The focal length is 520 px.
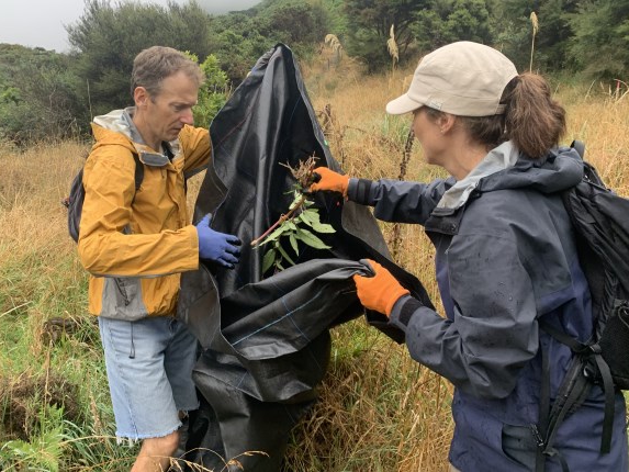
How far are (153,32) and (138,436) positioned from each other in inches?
529

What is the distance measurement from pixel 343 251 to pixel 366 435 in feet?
2.84

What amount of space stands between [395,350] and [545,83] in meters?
1.62

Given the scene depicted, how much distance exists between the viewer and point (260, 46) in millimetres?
19359

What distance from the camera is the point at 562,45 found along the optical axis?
13.0 meters

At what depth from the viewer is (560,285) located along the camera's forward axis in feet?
4.13

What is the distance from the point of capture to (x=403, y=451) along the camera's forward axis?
225 centimetres

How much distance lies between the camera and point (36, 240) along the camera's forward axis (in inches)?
198

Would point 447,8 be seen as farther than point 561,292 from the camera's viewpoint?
Yes

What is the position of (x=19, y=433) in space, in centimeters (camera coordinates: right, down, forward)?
(-146, 97, 253)

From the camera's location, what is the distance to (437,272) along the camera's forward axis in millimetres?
1466

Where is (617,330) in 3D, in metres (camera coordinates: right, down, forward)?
(0.74, 0.23, 1.29)

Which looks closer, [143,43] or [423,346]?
[423,346]

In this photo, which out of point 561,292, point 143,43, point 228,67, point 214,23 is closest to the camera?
point 561,292

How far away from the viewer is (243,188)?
215 cm

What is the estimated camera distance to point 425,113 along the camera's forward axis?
4.93 feet

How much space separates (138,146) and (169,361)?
0.93 metres

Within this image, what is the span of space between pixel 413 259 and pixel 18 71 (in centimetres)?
1546

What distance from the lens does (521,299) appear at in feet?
3.94

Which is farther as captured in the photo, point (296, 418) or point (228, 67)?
point (228, 67)

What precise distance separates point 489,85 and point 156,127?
1.26 metres

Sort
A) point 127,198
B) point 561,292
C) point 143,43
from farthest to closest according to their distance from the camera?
point 143,43
point 127,198
point 561,292

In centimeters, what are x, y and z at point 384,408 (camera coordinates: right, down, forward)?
(33, 82, 248)
